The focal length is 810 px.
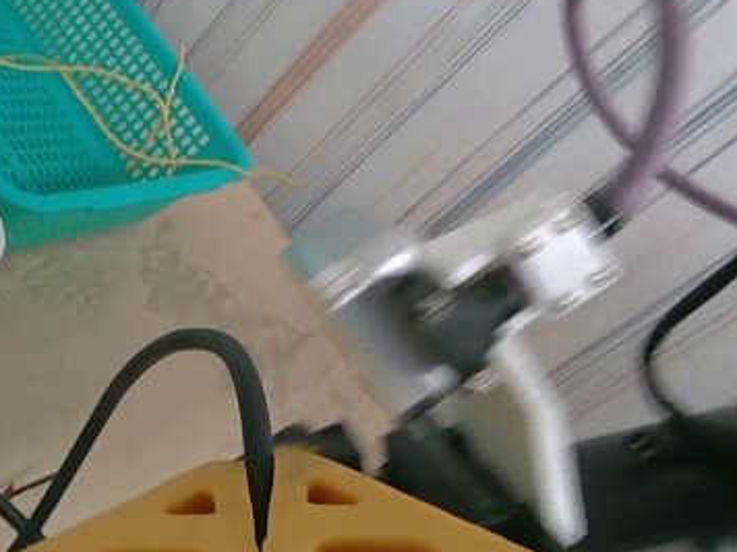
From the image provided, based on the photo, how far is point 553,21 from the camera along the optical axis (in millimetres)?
759

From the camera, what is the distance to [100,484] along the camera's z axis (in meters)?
0.50

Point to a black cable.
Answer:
(245,381)

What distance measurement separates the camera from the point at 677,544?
0.20 metres

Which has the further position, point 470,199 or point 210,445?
point 470,199

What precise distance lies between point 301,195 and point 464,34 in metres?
0.25

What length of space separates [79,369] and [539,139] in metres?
0.48

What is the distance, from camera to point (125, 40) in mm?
677

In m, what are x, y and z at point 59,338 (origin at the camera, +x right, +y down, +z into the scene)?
(-0.213, 0.044, 0.540)

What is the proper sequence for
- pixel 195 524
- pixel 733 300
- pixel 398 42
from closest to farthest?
1. pixel 195 524
2. pixel 733 300
3. pixel 398 42

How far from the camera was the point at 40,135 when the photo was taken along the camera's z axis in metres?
0.64

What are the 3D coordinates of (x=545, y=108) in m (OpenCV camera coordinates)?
(0.165, -0.159, 0.780)

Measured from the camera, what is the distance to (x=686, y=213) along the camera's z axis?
755 mm

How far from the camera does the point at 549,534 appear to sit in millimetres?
186

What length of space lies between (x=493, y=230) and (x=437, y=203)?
2.217 ft

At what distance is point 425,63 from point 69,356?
46.7 centimetres

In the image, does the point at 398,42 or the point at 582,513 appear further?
the point at 398,42

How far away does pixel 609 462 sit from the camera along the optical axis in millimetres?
216
